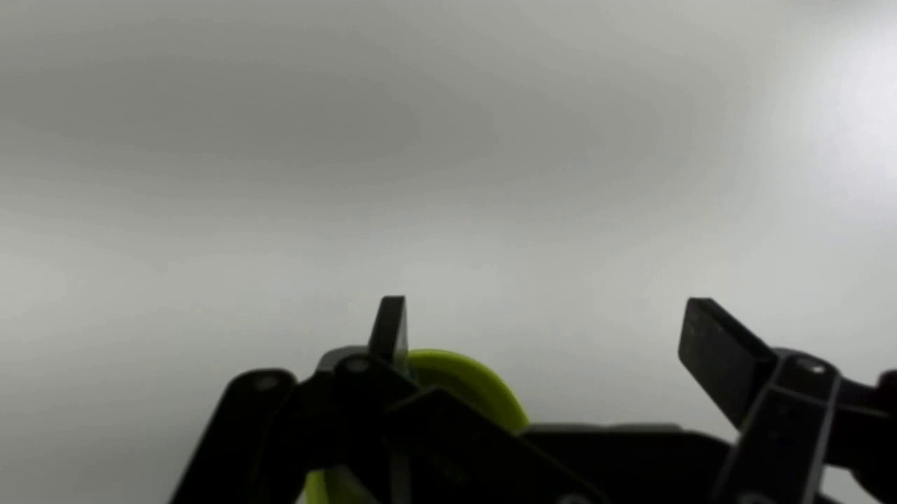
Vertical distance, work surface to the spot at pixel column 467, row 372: 92 mm
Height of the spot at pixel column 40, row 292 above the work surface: 0 mm
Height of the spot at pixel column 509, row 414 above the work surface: 89 mm
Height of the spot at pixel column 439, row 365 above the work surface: 93 mm
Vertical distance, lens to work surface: 292 mm
